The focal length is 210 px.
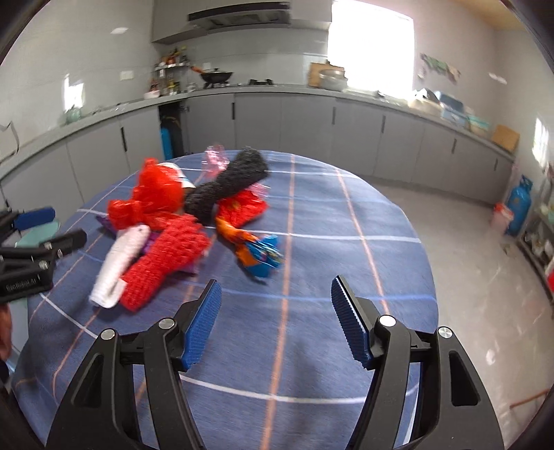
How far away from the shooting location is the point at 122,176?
101.0 cm

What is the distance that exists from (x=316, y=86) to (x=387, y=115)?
30.33 inches

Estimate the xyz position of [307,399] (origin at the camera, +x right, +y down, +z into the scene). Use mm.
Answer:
(22, 112, 104)

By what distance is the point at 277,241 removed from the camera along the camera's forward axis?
0.237m

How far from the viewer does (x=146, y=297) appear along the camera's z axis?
163mm

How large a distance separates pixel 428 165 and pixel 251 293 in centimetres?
217.5

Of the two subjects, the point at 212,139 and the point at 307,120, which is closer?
the point at 307,120

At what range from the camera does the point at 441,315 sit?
0.760 metres

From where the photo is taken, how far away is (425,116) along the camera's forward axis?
1331 mm

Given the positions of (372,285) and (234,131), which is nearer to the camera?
(372,285)

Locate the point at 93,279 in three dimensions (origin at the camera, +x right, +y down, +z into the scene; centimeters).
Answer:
(-20.7, 6.1, 17.5)

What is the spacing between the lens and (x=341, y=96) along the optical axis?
140.2 cm

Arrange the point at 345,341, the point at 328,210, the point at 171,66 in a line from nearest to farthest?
the point at 345,341 < the point at 328,210 < the point at 171,66

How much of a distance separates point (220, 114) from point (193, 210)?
1.685 meters

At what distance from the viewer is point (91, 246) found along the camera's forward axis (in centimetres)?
21.8

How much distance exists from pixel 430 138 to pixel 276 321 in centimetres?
211.6

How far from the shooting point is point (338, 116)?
1510 millimetres
